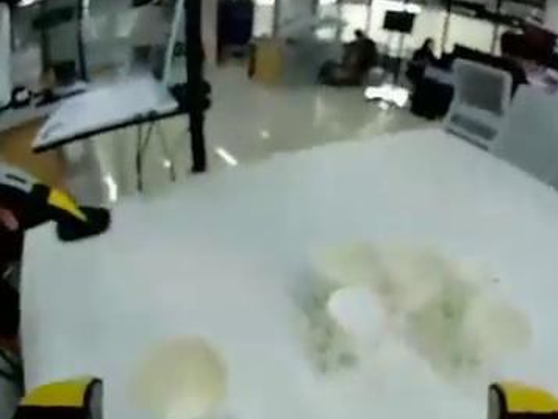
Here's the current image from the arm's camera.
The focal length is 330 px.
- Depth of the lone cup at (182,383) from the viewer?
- 196 millimeters
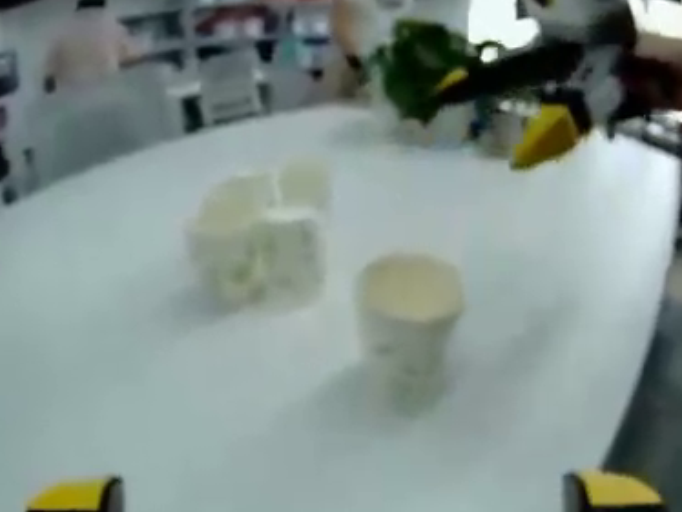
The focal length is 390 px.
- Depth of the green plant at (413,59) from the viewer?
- 767 millimeters
